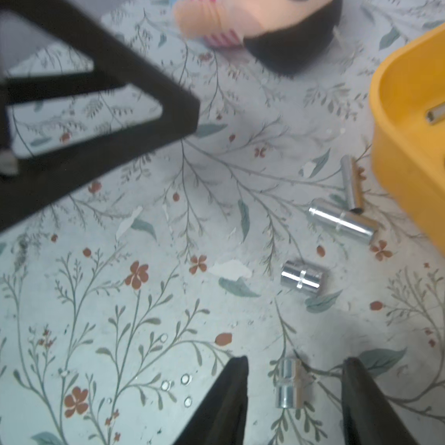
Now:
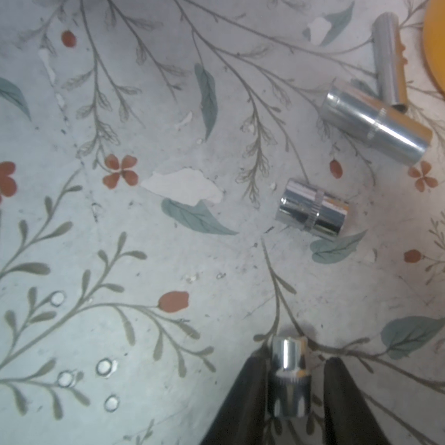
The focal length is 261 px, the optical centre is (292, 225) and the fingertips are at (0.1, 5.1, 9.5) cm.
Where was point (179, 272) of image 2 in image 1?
[227, 320]
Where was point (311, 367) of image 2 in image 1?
[306, 381]
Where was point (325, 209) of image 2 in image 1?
[306, 278]
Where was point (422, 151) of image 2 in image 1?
[371, 235]
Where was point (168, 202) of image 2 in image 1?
[222, 280]
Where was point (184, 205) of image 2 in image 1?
[230, 281]
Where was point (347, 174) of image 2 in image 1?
[328, 253]
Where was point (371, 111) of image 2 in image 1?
[336, 215]
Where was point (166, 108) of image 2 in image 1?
[222, 226]
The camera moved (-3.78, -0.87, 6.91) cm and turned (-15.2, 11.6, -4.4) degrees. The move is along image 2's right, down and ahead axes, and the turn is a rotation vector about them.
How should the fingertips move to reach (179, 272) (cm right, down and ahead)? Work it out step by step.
In image 1: (227, 320)
Lens distortion: small, but non-square pixels can throw off triangulation
Estimated depth ≈ 10.5 cm
Right of the camera = (x - centre x) * depth / focal length = (179 - 292) * 10.5 / 261 = -4.5 cm
Down from the camera = (y - centre y) * depth / focal length = (272 - 225) * 10.5 / 261 = 1.9 cm
Offset = (right, down, depth) - fingertips = (-4.5, 1.9, 10.5) - (0.1, 5.1, 9.5) = (-4.6, -3.2, 1.0) cm
Would closing now pinch that exact spot? no
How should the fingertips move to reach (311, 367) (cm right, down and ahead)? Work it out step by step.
In image 1: (306, 381)
Lens distortion: small
Without the rotation = (306, 381) rotated by (15.2, -11.6, 4.4) degrees = (246, 298)
Parallax in y = 298 - 367 = -69 px
Pixels from centre = 298 - 225 = 73 px
Depth = (focal length * move down - pixels from centre * move ahead) / parallax = (261 * (-0.87) - 73 * 6.91) / (-69) = (-227.07 - 504.43) / (-69) = -731.5 / (-69) = 10.6 cm
Right of the camera ≈ 0.8 cm
Down from the camera ≈ 5.4 cm
Offset = (right, down, depth) - fingertips = (0.8, 5.4, 10.6) - (0.1, 5.1, 9.5) = (0.7, 0.3, 1.1) cm
Would closing now pinch that exact spot? maybe
